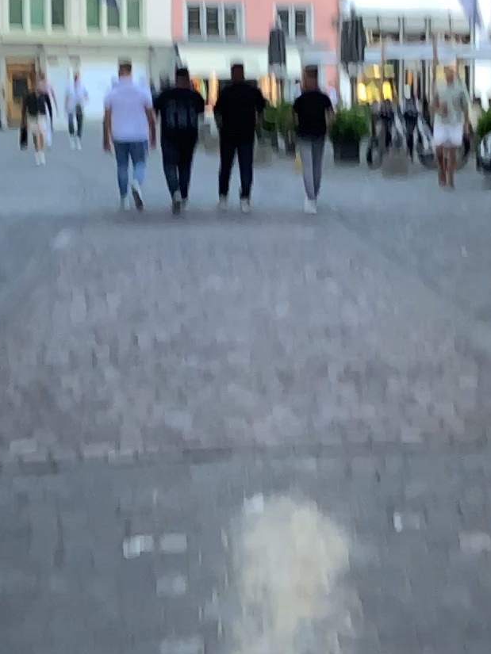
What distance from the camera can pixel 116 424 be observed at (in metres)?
4.42

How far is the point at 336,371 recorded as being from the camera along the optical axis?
16.2 ft

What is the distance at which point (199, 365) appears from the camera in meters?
5.02

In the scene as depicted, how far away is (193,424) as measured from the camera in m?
4.39

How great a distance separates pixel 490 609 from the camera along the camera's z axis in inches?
126

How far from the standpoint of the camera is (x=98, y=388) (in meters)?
4.77

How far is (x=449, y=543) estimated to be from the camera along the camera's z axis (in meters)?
3.49

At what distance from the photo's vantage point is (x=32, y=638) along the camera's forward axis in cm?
303
